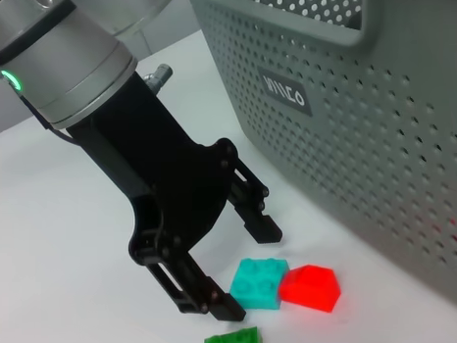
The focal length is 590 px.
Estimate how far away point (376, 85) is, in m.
0.257
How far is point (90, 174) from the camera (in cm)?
55.5
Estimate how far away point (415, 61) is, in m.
0.226
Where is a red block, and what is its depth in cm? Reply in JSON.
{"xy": [310, 286], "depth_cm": 33.8}
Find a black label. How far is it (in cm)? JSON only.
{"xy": [286, 90], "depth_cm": 34.3}
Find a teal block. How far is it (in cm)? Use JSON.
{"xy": [258, 278], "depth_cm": 35.9}
